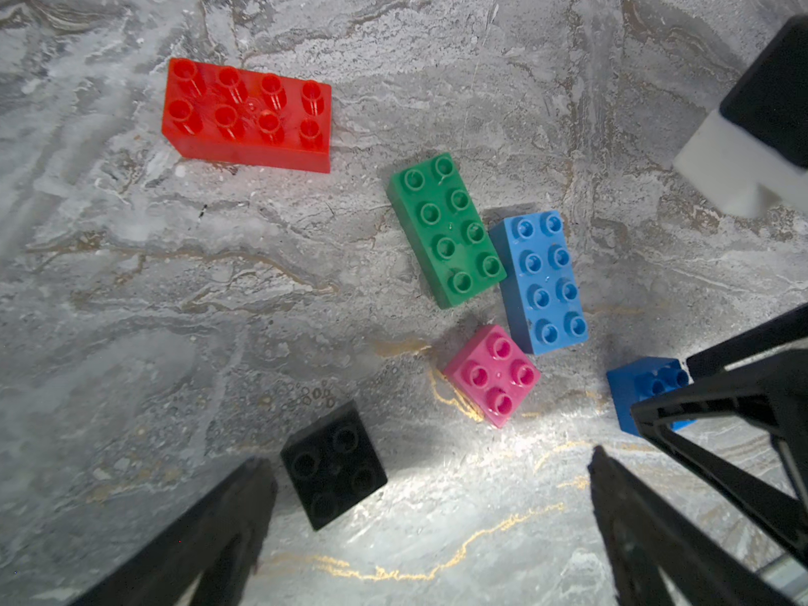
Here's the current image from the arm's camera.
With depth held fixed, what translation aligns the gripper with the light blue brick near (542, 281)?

Pointing the fingers straight at the light blue brick near (542, 281) calls for a shift of 54 mm to the right and 15 mm up.

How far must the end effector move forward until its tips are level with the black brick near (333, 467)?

Looking down the gripper's axis, the fingertips are behind the black brick near (333, 467) by 23 mm.

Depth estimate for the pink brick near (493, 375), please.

The camera's distance to the pink brick near (493, 375) comes out to 153 mm.

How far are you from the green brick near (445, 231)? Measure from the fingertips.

The separation between the fingertips and the green brick near (445, 231) measures 97 mm.

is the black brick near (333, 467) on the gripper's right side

nope

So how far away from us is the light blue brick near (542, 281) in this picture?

The light blue brick near (542, 281) sits 167 mm from the camera.

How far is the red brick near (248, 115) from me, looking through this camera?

The picture puts the red brick near (248, 115) at a depth of 144 mm.

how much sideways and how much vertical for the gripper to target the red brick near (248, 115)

Along its own axes, the gripper should go toward the red brick near (248, 115) by 78 mm to the left and 84 mm up.

